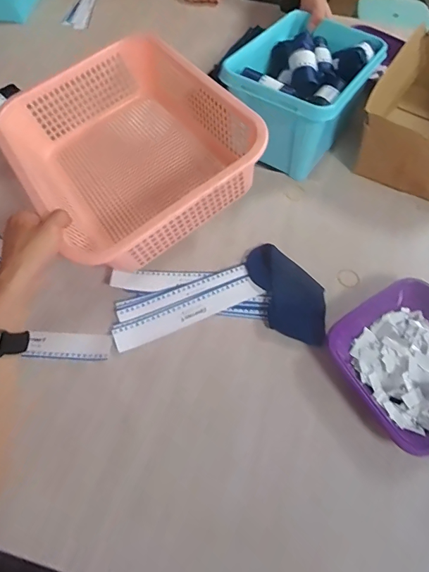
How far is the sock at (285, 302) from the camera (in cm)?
59.7
